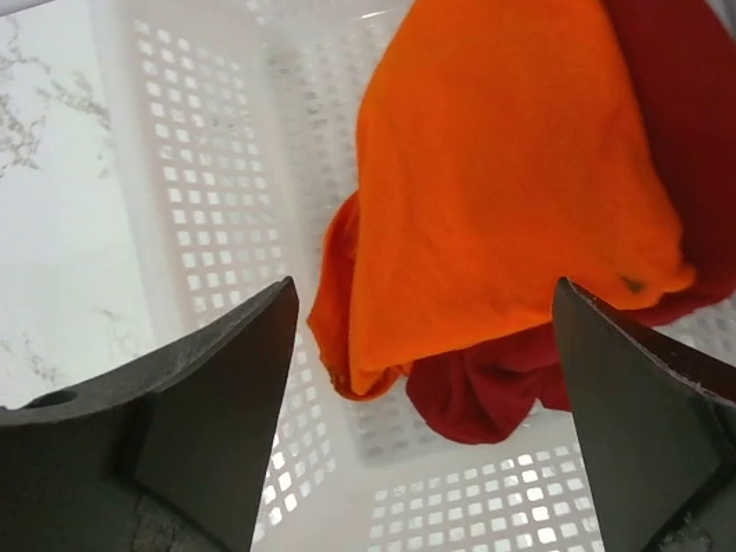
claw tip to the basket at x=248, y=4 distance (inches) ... 9.5
